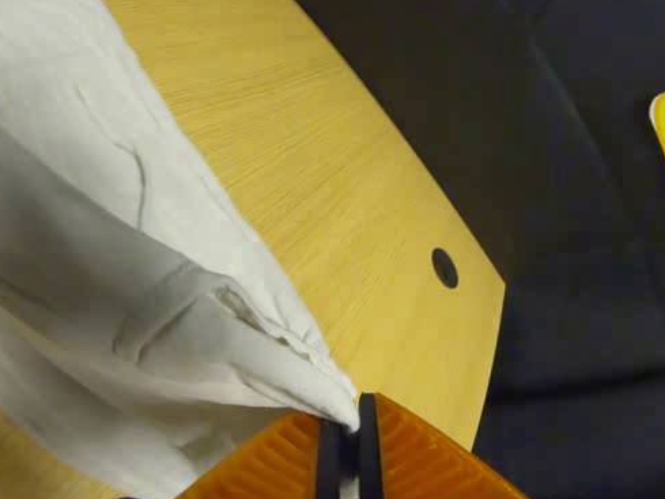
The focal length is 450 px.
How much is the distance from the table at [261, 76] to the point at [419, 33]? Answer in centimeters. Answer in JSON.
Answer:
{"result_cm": 22.3}
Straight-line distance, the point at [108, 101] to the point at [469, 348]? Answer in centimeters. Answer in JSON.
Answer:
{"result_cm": 48.1}
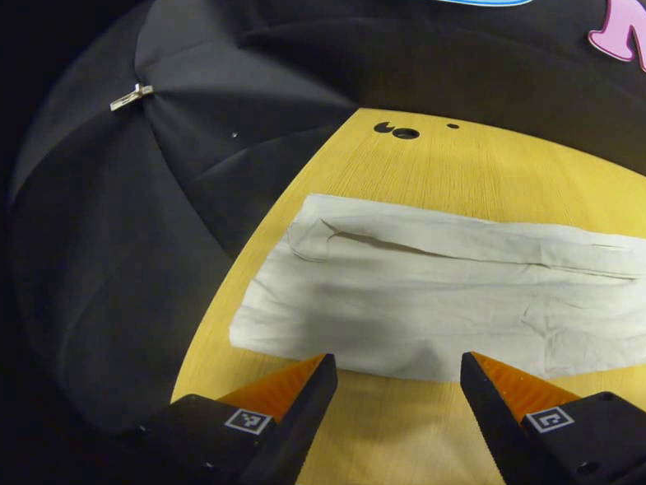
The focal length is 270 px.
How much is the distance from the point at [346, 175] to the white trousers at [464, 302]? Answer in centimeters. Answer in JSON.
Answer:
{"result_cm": 26.1}
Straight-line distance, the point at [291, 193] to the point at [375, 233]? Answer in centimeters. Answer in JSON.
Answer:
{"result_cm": 14.5}
